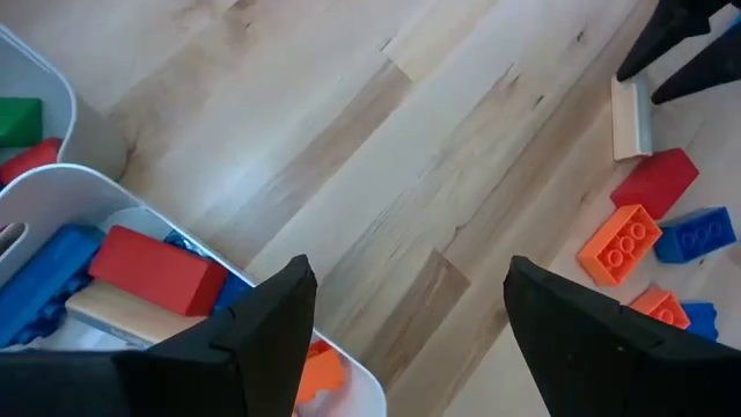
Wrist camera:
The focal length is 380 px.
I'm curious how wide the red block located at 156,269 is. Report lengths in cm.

around 3.1 centimetres

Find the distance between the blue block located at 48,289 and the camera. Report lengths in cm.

around 18.9 centimetres

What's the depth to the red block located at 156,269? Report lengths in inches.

around 7.6 inches

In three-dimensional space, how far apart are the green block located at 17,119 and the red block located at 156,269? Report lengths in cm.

around 11.7 centimetres

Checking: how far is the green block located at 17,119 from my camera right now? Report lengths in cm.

around 20.5 centimetres

